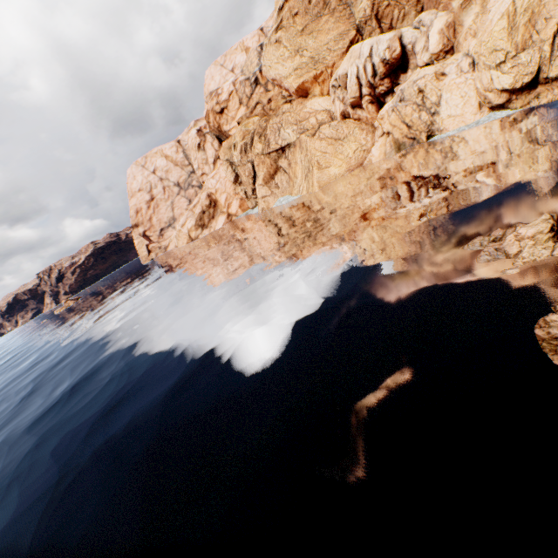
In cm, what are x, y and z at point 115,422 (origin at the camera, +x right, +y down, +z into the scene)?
(-753, 661, 1285)

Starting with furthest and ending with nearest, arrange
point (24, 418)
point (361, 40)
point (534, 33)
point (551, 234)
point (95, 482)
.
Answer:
point (361, 40) → point (534, 33) → point (24, 418) → point (95, 482) → point (551, 234)

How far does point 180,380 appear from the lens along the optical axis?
43.1ft

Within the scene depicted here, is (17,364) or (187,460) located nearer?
(187,460)

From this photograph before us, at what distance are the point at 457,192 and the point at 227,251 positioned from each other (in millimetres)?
25112

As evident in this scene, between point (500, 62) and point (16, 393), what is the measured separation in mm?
51348

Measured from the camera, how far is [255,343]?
1262 cm

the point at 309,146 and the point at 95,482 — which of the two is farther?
the point at 309,146

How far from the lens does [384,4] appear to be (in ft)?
117

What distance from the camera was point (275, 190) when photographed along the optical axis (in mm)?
48906

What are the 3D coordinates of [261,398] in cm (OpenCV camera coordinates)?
(-61, 404, 946)

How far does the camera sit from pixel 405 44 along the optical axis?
112 feet

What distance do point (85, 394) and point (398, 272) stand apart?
19.6m

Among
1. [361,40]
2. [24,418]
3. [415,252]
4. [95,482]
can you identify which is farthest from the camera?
[361,40]

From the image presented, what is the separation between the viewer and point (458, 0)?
27.2 meters

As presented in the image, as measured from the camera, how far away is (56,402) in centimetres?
1880

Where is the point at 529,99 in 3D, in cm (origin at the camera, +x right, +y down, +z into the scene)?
(2048, -1464, 2280)

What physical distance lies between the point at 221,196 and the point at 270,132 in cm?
2116

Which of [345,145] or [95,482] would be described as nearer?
[95,482]

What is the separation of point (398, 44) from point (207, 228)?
47.1 metres

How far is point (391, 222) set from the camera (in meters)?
16.8

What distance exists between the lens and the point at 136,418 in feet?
40.1

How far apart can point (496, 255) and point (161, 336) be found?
19.4m
